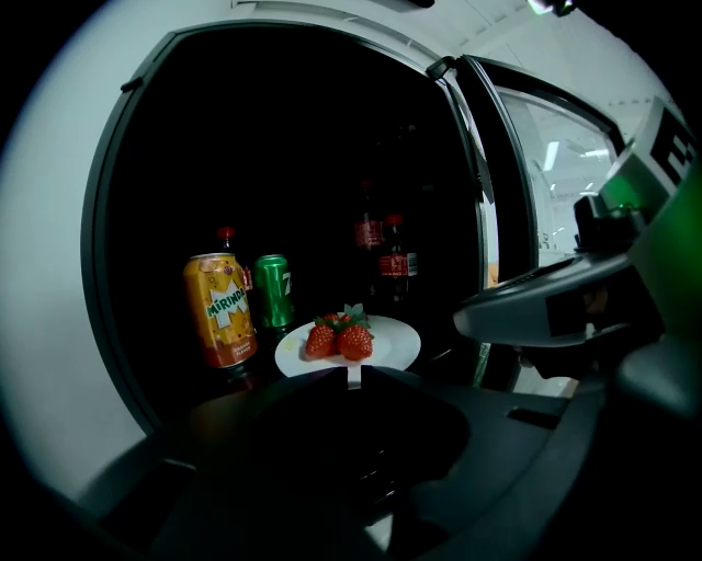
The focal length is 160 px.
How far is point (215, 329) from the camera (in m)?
0.115
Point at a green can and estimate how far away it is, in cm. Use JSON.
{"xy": [273, 289], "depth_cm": 21.8}
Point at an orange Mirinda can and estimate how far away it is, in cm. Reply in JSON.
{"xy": [221, 311], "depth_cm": 11.8}
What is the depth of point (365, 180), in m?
0.255
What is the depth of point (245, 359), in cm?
13.5
